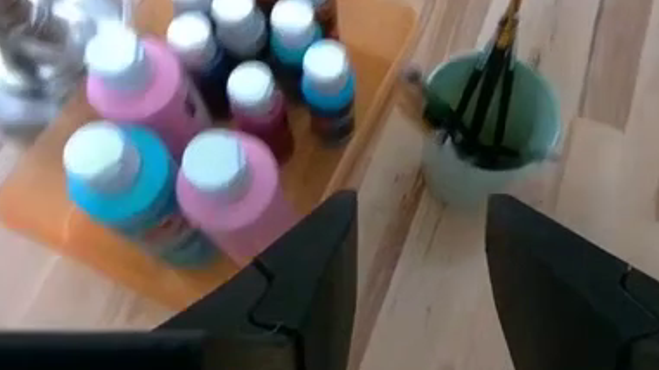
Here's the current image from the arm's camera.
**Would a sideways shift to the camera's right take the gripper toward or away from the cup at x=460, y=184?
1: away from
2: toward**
2: toward

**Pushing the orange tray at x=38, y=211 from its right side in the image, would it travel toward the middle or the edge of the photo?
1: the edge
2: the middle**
1: the edge

